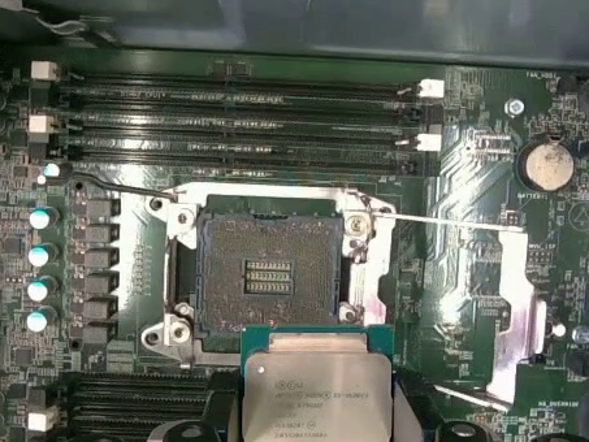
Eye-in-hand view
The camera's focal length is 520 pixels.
estimated depth of the motherboard seen at (483,304): 0.222 metres
est. distance the motherboard seen at (483,304) to the cpu seen at (315,420): 0.108 metres
the socket seen at (268,271) distance from lens: 0.214 metres
the cpu seen at (315,420) distance from lens: 0.147 metres
